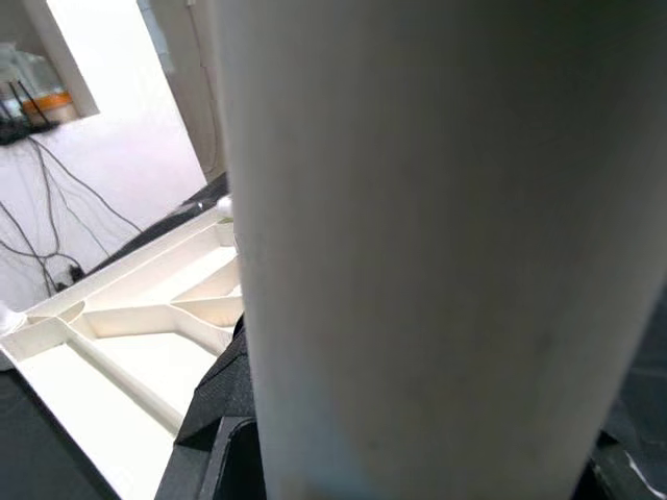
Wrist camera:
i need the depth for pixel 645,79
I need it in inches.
1.5

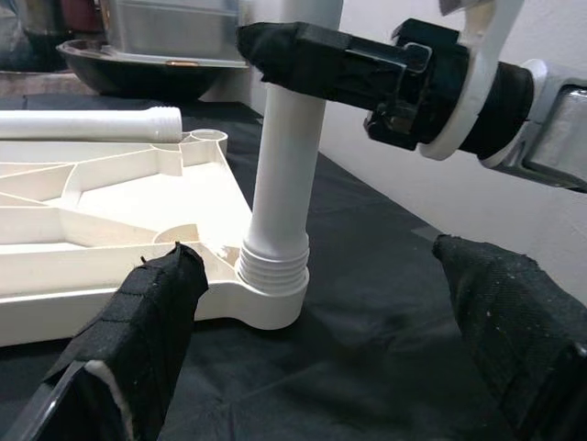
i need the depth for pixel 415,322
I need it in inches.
11.4

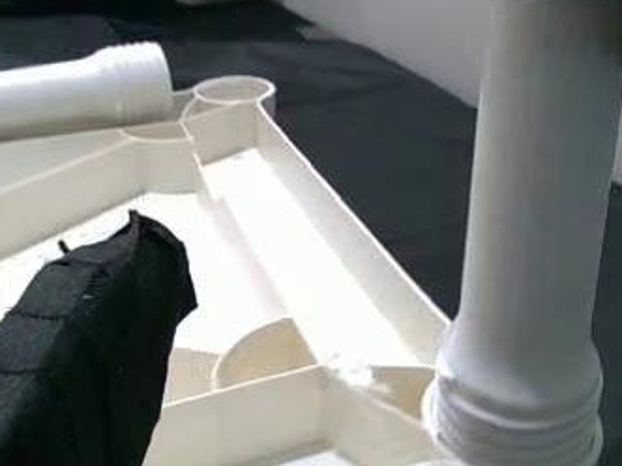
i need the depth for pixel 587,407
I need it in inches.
8.6

